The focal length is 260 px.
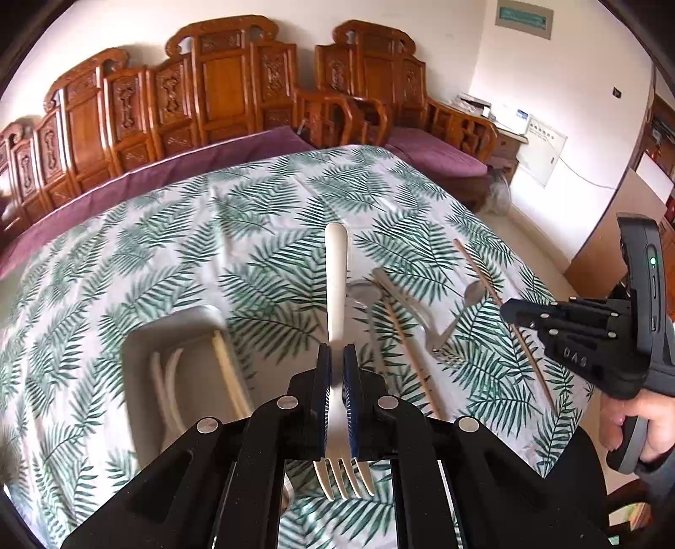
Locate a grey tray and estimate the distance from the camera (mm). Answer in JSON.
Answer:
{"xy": [177, 317], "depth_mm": 227}

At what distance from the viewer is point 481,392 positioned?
25.3 cm

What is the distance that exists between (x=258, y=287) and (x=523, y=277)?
45.1cm

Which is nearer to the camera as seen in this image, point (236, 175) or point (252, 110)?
point (236, 175)

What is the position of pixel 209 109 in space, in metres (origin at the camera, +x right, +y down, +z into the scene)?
(-0.567, -0.792, 0.850)

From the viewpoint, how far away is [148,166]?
80.8 centimetres

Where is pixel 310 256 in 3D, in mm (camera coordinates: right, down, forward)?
(-38, -44, 367)

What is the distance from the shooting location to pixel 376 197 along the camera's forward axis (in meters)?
0.490

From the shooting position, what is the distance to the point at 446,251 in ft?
1.333

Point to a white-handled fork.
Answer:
(336, 275)

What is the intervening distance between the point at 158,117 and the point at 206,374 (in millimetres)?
1176

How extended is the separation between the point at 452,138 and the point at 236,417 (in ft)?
5.026

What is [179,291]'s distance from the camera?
307 millimetres

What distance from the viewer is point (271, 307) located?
30.7 cm

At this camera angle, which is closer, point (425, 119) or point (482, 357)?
point (482, 357)

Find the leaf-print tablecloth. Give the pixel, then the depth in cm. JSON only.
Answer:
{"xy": [211, 237], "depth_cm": 37.9}

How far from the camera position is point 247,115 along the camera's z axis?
0.950 metres

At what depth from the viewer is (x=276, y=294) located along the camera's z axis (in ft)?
1.049

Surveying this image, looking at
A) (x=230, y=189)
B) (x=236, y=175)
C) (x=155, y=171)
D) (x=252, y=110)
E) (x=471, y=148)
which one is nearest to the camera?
(x=230, y=189)

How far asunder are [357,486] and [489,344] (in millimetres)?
238
